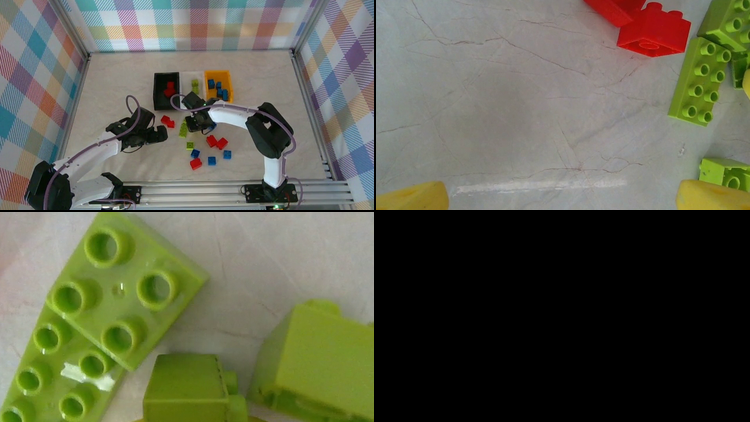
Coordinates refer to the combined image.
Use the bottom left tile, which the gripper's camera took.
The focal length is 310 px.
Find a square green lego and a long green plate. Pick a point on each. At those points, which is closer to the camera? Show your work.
Square green lego: at (132, 297), depth ≈ 7.6 cm
Long green plate: at (45, 403), depth ≈ 9.9 cm
Depths: 7.6 < 9.9
Closer to the camera: square green lego
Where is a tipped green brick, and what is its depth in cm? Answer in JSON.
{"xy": [351, 371], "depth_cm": 6.1}
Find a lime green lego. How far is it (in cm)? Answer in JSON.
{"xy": [186, 419], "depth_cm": 6.9}
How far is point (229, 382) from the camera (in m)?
0.087
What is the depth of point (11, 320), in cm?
10.8
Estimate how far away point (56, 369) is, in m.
0.095
